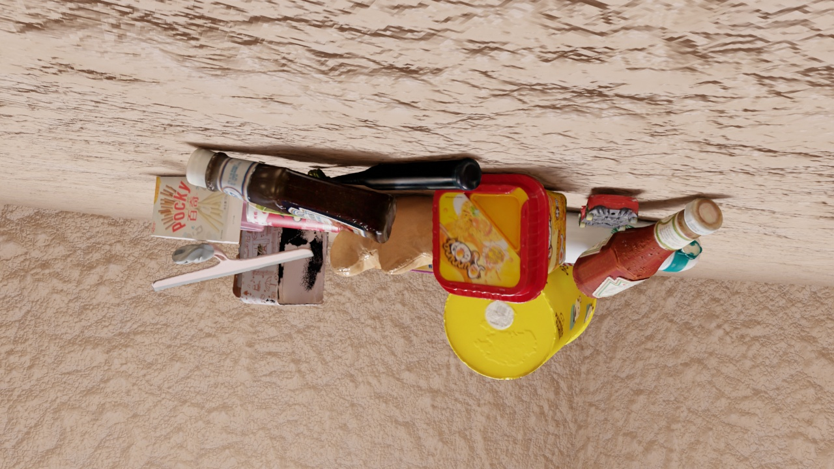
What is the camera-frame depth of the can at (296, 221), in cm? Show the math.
Edges: (244, 208), (338, 232)
True size across the line of sight ≈ 13.6 cm
Apparent size = √((338 - 244)² + (232 - 208)²) = 97 px
Focal length ≈ 600 px
Depth = focal length · true size / apparent size = 600 · 13.6 / 97 = 84.1 cm
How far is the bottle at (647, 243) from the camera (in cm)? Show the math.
Edges: (575, 284), (721, 210)
True size across the line of sight ≈ 17.5 cm
Apparent size = √((721 - 575)² + (284 - 210)²) = 164 px
Depth = focal length · true size / apparent size = 600 · 17.5 / 164 = 64.0 cm
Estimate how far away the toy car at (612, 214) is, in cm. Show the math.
Edges: (580, 209), (638, 213)
True size across the line of sight ≈ 5.9 cm
Apparent size = √((638 - 580)² + (213 - 209)²) = 58 px
Depth = focal length · true size / apparent size = 600 · 5.9 / 58 = 61.0 cm
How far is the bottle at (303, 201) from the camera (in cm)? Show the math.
Edges: (186, 167), (393, 220)
True size across the line of sight ≈ 20.0 cm
Apparent size = √((393 - 186)² + (220 - 167)²) = 214 px
Depth = focal length · true size / apparent size = 600 · 20.0 / 214 = 56.1 cm
